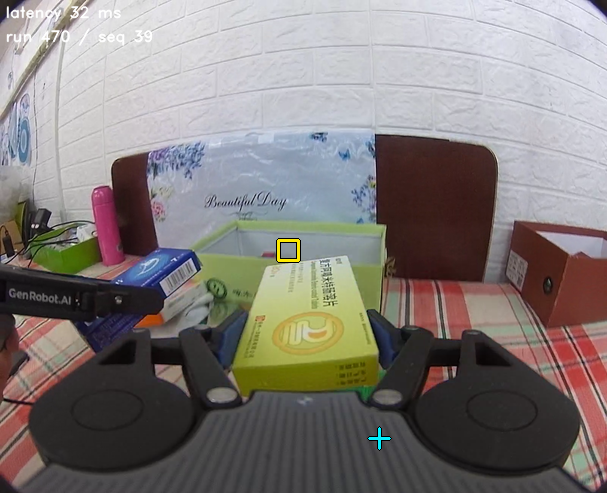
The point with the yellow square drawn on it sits 511 millimetres from the camera.
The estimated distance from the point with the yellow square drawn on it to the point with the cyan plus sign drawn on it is 471 millimetres.
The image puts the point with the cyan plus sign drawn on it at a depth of 43 millimetres.
